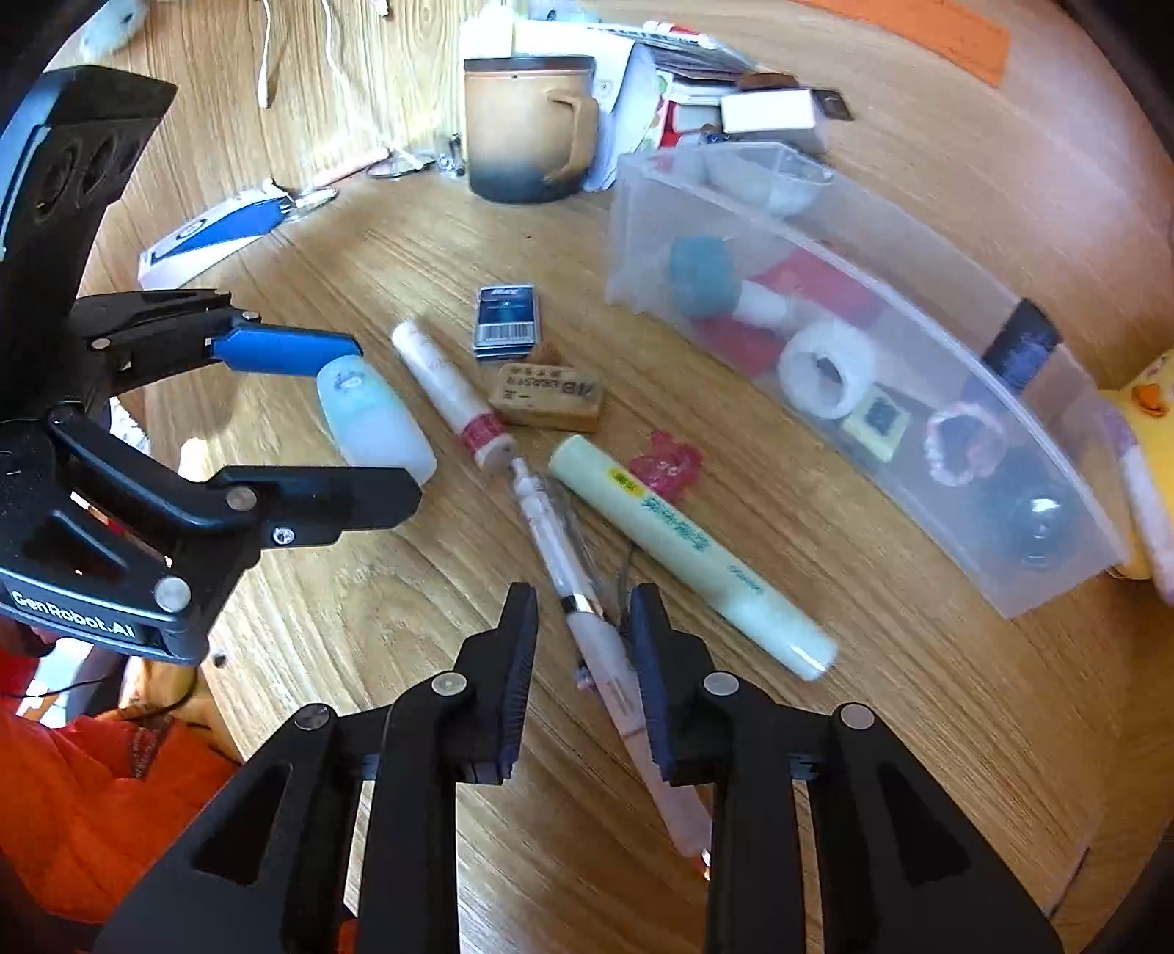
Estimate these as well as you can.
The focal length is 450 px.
How long is the eraser @ (536,395) from one end to the other in cm? Digits only.
Answer:
4.1
Which sits in front relative to the camera, the white pen @ (687,820) or the eraser @ (536,395)?
Answer:
white pen
